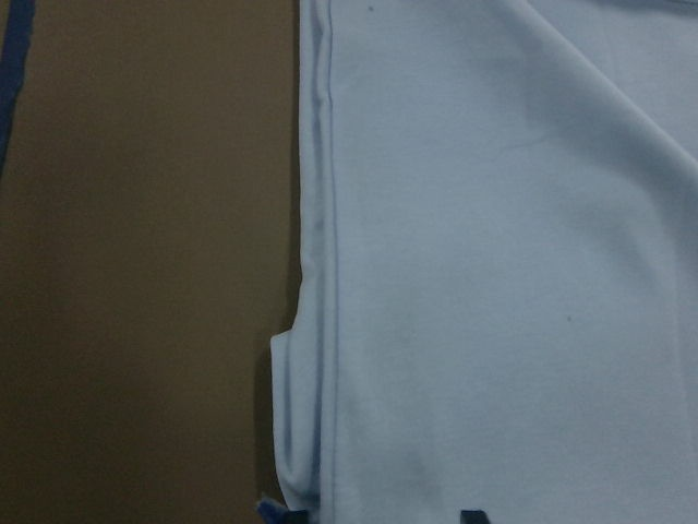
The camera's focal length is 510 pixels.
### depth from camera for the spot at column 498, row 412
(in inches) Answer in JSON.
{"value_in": 7.5}

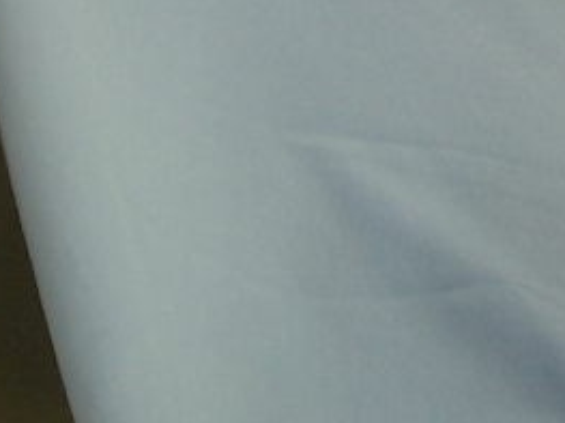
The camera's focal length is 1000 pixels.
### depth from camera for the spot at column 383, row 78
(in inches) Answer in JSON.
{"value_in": 15.4}

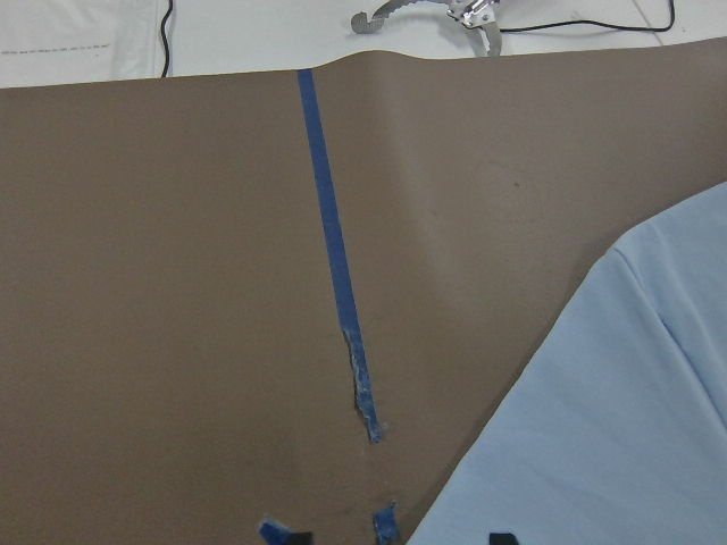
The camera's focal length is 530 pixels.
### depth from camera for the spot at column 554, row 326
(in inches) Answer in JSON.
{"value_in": 11.4}

